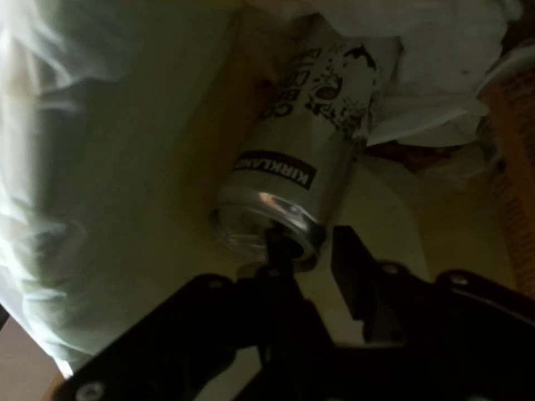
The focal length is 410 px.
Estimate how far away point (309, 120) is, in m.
0.174
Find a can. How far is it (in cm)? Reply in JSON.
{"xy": [282, 188], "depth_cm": 15.6}
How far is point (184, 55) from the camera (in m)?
0.140
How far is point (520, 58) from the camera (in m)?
0.211
